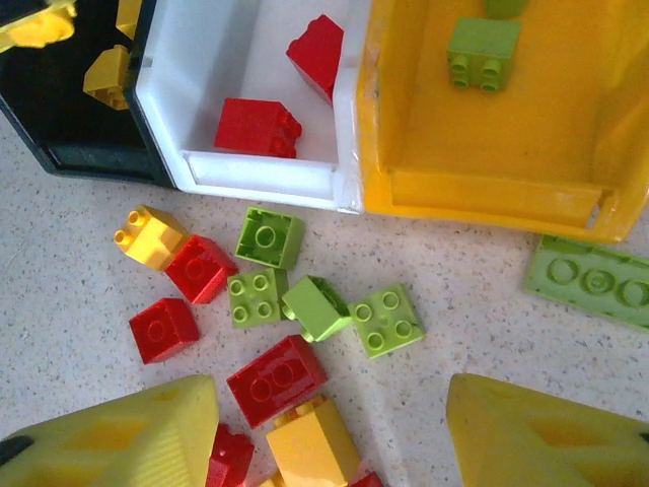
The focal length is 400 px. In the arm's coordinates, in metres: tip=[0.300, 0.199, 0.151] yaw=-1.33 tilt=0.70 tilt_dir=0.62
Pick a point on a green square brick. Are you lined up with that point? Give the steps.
Green square brick: at (388, 325)
Where the gripper would land if lowered straight down: (405, 351)
Offset right in the picture ≈ -0.006 m
Offset up in the picture ≈ 0.015 m
Picture right, in the arm's axes = (cos(yaw), sin(yaw)) = (cos(-1.33), sin(-1.33)) = (0.238, -0.971)
Picture up, in the arm's axes = (-sin(yaw), cos(yaw)) = (0.971, 0.238)
Move = offset right × picture right + offset up × picture up = -0.006 × (0.238, -0.971) + 0.015 × (0.971, 0.238) = (0.013, 0.009) m
Target = tip + move = (0.300, 0.199) + (0.013, 0.009) = (0.313, 0.208) m
Distance to move = √(0.013² + 0.009²) = 0.016 m
Lined up (within 0.02 m)? 0.016 < 0.02, so yes
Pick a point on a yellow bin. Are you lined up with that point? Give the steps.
Yellow bin: at (546, 154)
Where the gripper would land if lowered straight down: (405, 351)
Offset right in the picture ≈ 0.081 m
Offset up in the picture ≈ 0.104 m
Picture right, in the arm's axes = (cos(yaw), sin(yaw)) = (cos(-1.33), sin(-1.33)) = (0.238, -0.971)
Picture up, in the arm's axes = (-sin(yaw), cos(yaw)) = (0.971, 0.238)
Move = offset right × picture right + offset up × picture up = 0.081 × (0.238, -0.971) + 0.104 × (0.971, 0.238) = (0.120, -0.054) m
Target = tip + move = (0.300, 0.199) + (0.120, -0.054) = (0.420, 0.145) m
Distance to move = √(0.120² + (-0.054)²) = 0.132 m
Lined up (within 0.02 m)? 0.132 ≥ 0.02, so no
